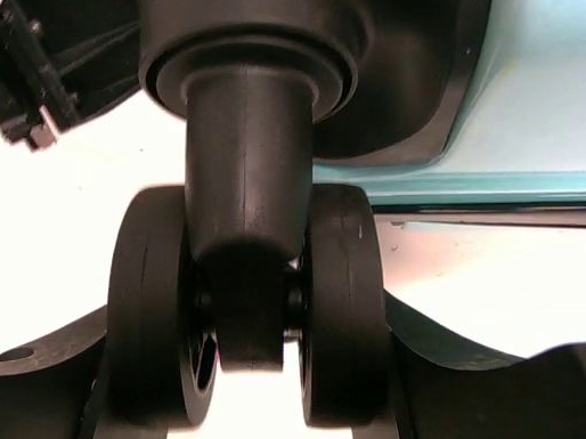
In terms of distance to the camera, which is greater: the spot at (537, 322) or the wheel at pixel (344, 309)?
The spot at (537, 322)
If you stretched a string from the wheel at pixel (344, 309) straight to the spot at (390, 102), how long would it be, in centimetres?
5.4 cm
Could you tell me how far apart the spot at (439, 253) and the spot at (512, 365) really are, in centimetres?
25.6 cm
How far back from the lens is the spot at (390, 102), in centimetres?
10.9 cm
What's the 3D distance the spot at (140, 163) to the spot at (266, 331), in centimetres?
27.1 cm
